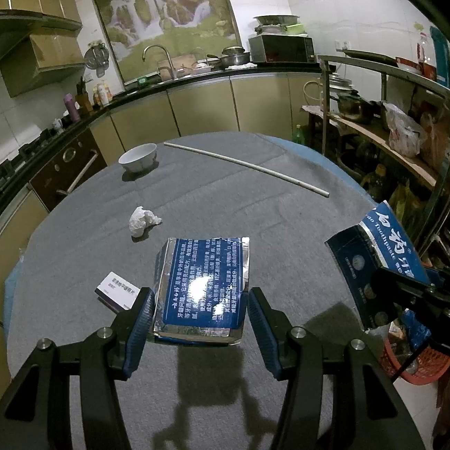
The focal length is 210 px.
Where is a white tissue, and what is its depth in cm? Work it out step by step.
Position in the image: (142, 217)
Edge pixels: (129, 228), (152, 212)
Size in pixels = sqrt((152 - 129)^2 + (228 - 212)^2) = 28 px
Actual size ≈ 5.3 cm
Distance = focal length * actual size / size in pixels = 210 * 5.3 / 28 = 39.8 cm
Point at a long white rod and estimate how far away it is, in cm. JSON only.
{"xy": [323, 192], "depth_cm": 35.6}
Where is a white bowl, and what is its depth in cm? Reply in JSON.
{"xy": [144, 160], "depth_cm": 53.6}
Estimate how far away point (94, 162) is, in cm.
96.6
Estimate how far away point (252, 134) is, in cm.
61.4
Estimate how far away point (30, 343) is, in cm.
27.0
